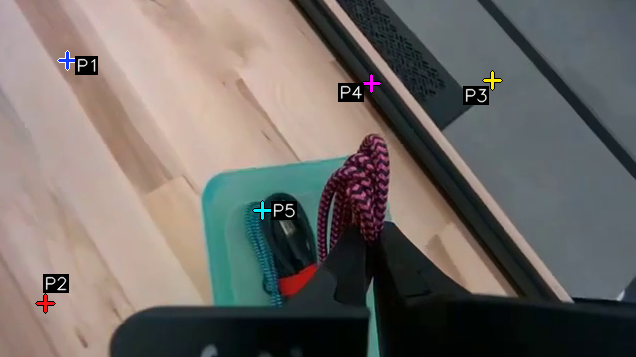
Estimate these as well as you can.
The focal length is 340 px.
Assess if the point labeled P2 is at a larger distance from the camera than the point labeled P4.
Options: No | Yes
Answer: No
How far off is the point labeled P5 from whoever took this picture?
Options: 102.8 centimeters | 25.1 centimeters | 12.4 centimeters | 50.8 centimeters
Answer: 25.1 centimeters
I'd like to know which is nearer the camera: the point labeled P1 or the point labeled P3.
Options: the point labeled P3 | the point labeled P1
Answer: the point labeled P1
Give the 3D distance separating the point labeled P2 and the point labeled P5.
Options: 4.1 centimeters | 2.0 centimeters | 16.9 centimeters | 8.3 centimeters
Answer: 16.9 centimeters
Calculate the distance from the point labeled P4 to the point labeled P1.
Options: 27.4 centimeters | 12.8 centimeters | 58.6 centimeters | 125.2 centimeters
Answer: 27.4 centimeters
